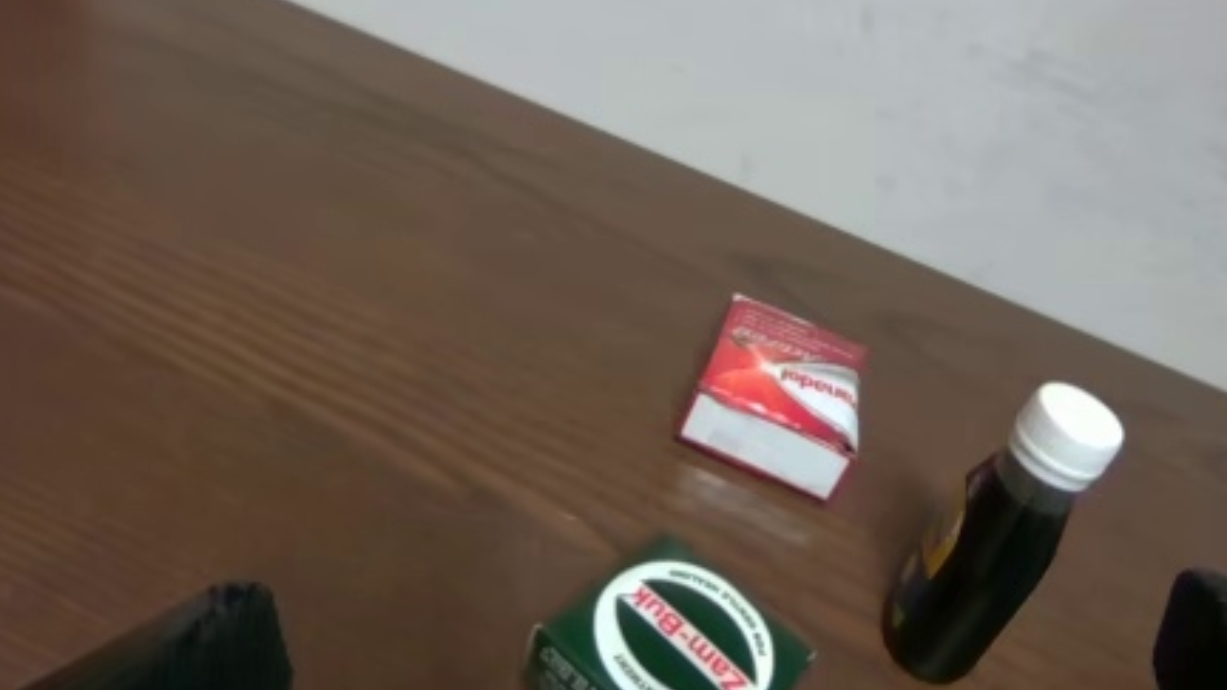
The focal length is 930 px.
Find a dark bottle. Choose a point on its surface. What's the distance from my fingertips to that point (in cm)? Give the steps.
Where the fingertips would meet: pixel (692, 623), depth ≈ 9.5 cm
Dark bottle: pixel (972, 569), depth ≈ 29.8 cm
Forward = object depth − fingertip depth = 29.8 − 9.5 = 20.3 cm
Right of the fingertips ≈ 8.9 cm
Down from the fingertips ≈ 5.4 cm
Distance = √(forward² + right² + down²) = √(20.3² + 8.9² + 5.4²) = 22.8 cm
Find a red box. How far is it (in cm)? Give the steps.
Position in the image: (771, 413)
Edges: (707, 366), (857, 429)
Apparent span = √((857 − 707)² + (429 − 366)²) = 163 px
Physical span ≈ 6.5 cm
Distance = focal length × physical span / apparent span = 930 × 6.5 / 163 = 37.1 cm
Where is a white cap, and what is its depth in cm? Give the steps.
Position in the image: (1069, 427)
Edges: (1023, 407), (1107, 467)
Apparent span = √((1107 − 1023)² + (467 − 407)²) = 103 px
Physical span ≈ 2.9 cm
Distance = focal length × physical span / apparent span = 930 × 2.9 / 103 = 26.2 cm
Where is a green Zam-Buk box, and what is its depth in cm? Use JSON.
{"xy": [666, 668], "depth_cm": 25.6}
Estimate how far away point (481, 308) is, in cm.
41.5
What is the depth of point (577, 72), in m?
0.599
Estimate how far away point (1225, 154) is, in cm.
53.3
